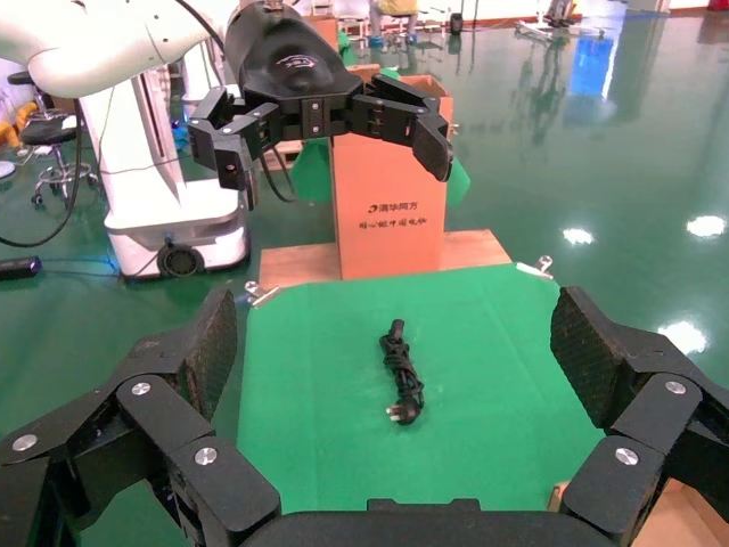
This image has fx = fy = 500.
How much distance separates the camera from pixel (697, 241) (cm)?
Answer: 108.8 cm
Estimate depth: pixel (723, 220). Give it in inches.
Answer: 45.7 in
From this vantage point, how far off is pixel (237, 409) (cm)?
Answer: 74.7 cm
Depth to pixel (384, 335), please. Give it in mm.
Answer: 812 mm
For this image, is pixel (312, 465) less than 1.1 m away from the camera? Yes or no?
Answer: yes
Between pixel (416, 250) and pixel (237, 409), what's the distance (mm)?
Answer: 443 mm
